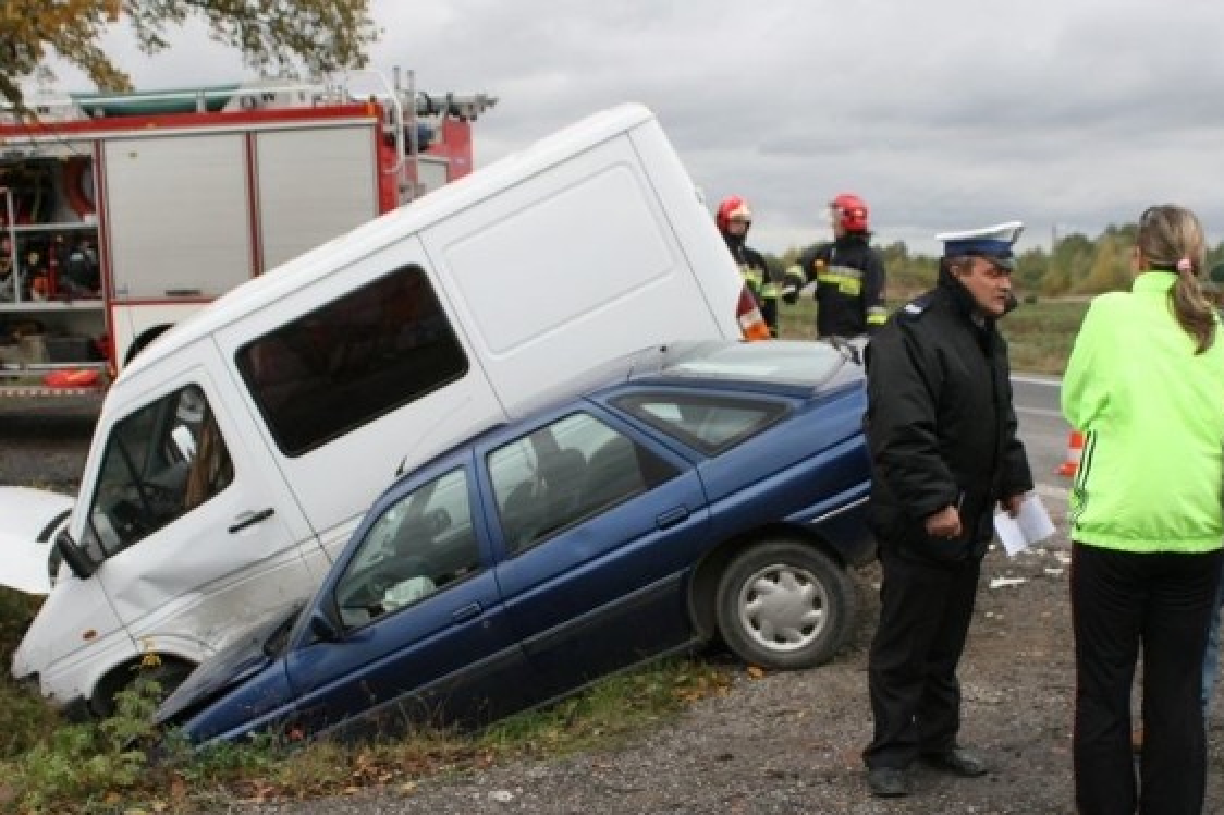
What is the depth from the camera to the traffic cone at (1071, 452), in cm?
972.7
